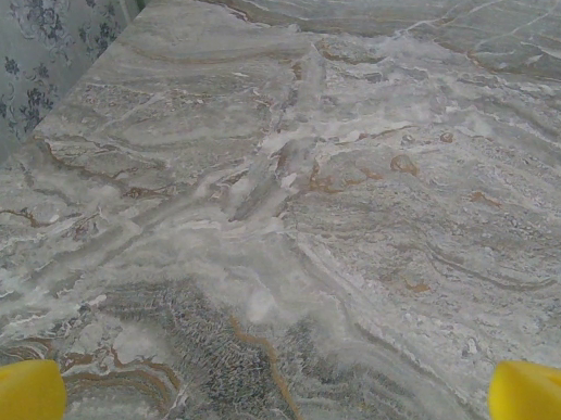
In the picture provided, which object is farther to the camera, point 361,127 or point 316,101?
point 316,101

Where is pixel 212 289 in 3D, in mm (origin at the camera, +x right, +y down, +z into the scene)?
(-30, 35, 185)

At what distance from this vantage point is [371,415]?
5.74 inches

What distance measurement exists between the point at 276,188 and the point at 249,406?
11.0 cm

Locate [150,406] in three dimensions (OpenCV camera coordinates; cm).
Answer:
(-4.8, 7.3, 15.3)

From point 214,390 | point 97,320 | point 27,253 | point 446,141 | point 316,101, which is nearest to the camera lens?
point 214,390

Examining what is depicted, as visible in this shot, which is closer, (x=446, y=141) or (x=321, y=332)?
(x=321, y=332)

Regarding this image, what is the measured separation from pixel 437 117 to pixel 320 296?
139 millimetres

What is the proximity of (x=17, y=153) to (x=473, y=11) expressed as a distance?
0.34 metres

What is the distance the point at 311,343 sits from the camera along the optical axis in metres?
0.17

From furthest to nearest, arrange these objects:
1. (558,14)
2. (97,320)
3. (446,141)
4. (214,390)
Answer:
(558,14), (446,141), (97,320), (214,390)

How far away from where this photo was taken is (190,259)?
0.20 meters

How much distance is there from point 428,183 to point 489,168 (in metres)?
0.03

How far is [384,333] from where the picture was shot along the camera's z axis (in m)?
0.17

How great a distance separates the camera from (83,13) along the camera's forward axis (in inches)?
15.32

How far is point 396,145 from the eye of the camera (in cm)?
23.9

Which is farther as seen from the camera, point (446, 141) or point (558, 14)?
point (558, 14)

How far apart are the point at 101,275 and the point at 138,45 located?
0.23 metres

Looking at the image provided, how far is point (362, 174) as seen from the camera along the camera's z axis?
22.6 cm

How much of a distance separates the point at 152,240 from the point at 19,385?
0.13 m

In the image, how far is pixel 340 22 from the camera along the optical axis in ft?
1.13

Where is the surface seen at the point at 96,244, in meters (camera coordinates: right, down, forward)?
(-0.091, 0.017, 0.207)

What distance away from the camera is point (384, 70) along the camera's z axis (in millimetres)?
292
